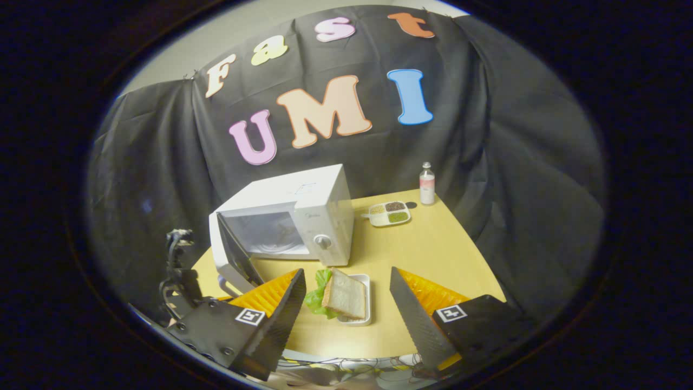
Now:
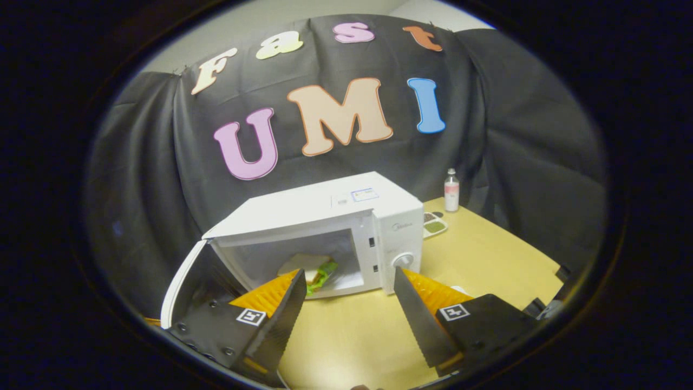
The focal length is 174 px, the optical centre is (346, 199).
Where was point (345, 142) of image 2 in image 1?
[327, 135]
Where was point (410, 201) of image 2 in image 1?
[323, 199]
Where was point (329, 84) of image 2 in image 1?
[311, 86]
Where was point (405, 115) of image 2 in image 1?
[386, 108]
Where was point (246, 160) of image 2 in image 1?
[254, 150]
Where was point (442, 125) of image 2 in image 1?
[428, 116]
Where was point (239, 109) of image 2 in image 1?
[244, 110]
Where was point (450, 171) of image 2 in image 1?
[425, 165]
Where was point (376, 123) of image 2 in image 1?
[354, 117]
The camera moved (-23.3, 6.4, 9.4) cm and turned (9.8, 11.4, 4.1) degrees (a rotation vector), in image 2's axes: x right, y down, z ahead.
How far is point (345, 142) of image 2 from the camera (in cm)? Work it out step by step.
In image 1: (327, 135)
Lens distortion: too large to triangulate
Estimated depth ≈ 62.0 cm
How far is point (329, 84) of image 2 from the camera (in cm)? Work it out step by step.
In image 1: (311, 86)
Lens distortion: too large to triangulate
Estimated depth ≈ 52.3 cm
